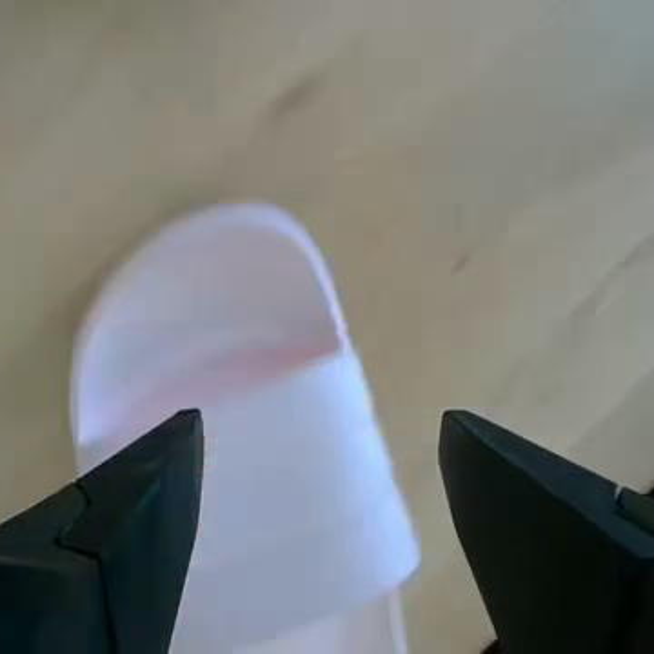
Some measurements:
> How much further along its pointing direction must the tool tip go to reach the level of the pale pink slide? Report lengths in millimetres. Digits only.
108
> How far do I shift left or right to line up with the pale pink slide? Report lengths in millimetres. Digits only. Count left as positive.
25
